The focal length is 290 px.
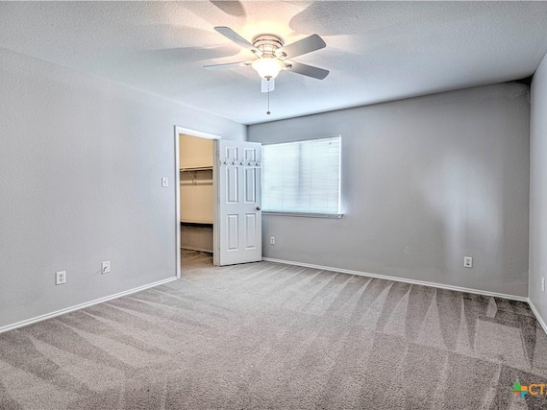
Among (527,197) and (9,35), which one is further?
(527,197)

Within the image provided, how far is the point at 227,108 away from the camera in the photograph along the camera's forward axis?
425cm

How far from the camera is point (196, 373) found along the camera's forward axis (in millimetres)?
1919

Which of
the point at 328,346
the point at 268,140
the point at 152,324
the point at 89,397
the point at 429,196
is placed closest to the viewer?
the point at 89,397

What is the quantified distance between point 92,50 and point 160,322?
8.11 feet

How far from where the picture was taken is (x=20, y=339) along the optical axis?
7.93 feet

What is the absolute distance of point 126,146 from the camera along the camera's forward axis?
346 centimetres

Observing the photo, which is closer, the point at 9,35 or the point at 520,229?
the point at 9,35

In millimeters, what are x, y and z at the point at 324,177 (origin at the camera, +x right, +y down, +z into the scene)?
(792, -430, 4439)

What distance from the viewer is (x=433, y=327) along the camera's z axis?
248cm

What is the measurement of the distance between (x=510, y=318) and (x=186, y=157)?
559cm

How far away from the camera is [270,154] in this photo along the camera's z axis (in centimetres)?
504

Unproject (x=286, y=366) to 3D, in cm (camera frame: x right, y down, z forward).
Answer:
(9, 110, 197)

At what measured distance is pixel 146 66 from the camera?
9.51ft

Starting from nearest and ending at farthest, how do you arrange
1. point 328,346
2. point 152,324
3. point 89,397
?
point 89,397
point 328,346
point 152,324

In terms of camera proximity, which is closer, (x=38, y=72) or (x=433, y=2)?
(x=433, y=2)

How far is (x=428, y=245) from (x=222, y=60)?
3.20 metres

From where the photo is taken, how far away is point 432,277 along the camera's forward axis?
359cm

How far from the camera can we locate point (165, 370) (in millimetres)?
1959

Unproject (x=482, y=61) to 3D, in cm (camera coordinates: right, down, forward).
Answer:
(195, -134, 263)

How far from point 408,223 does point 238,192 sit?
8.54ft

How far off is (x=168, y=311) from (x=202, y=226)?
312 centimetres

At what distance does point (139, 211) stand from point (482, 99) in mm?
4250
